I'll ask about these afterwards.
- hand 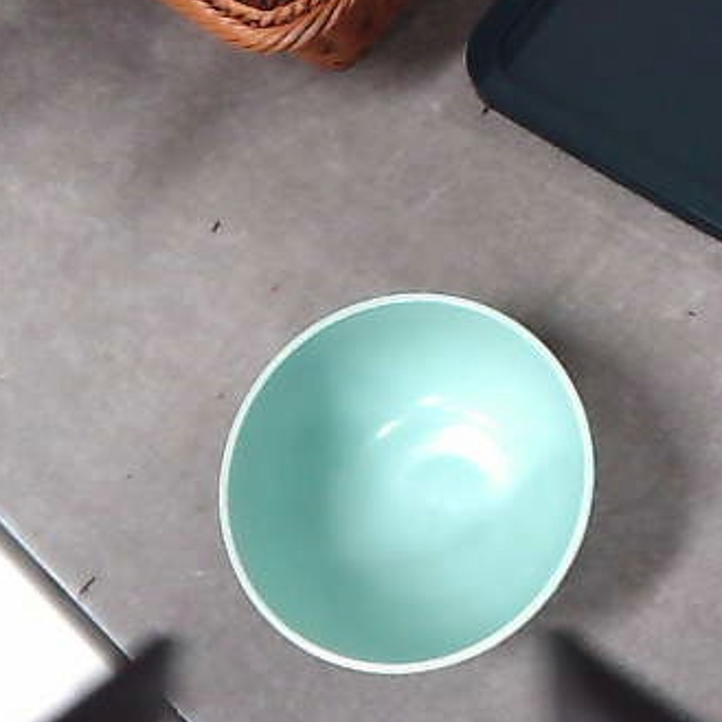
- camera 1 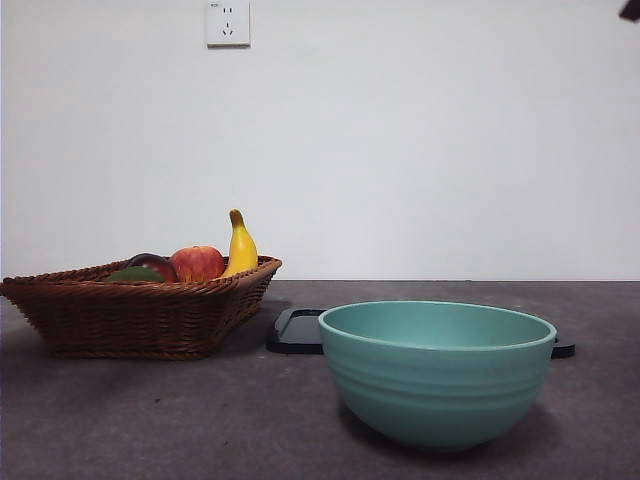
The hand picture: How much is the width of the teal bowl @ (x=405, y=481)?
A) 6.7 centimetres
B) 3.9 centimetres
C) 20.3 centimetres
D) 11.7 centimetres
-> D
